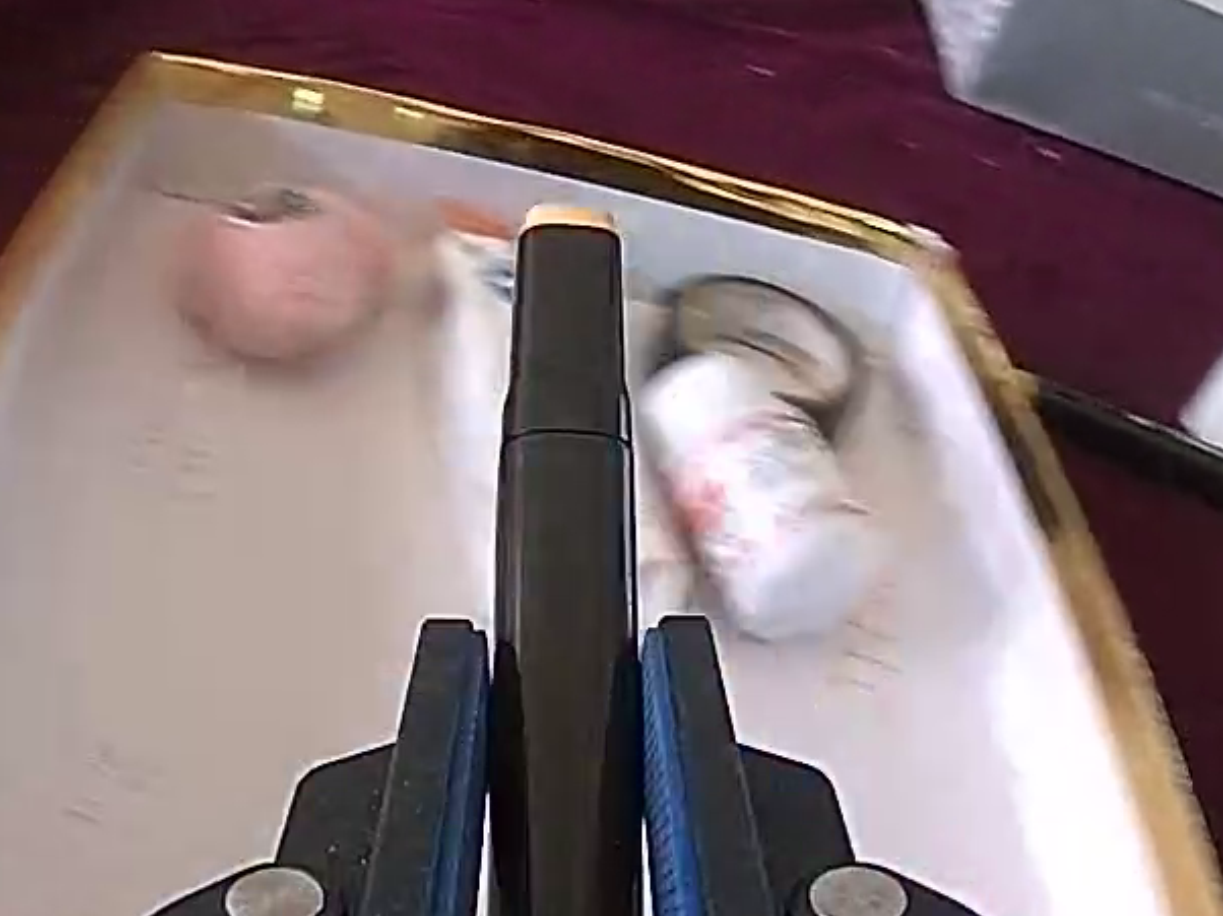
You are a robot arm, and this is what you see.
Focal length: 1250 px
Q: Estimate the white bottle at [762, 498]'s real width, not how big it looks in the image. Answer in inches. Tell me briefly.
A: I'd say 1.4 inches.
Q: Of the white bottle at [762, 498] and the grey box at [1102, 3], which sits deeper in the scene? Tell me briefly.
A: The grey box is farther.
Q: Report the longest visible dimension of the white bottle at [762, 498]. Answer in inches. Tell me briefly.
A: Somewhere around 2.8 inches.
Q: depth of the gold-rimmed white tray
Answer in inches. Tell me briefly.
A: Its depth is about 9.0 inches.
